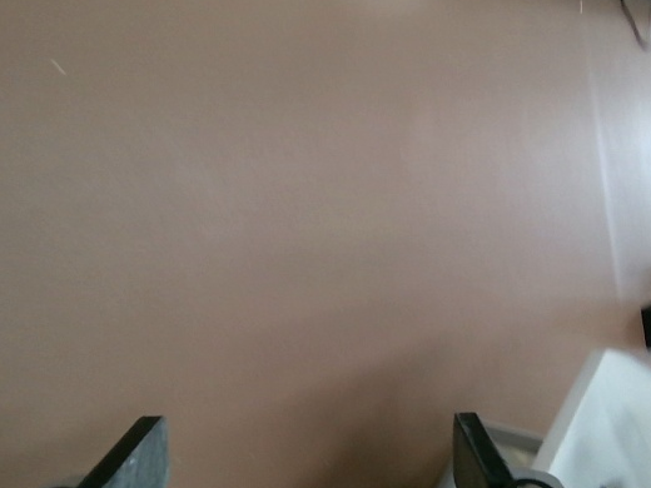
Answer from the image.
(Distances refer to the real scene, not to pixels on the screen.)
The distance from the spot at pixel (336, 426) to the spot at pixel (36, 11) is 42.2 centimeters.
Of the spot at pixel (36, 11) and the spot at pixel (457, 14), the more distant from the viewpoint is the spot at pixel (457, 14).
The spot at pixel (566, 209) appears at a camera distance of 71.7 centimeters.
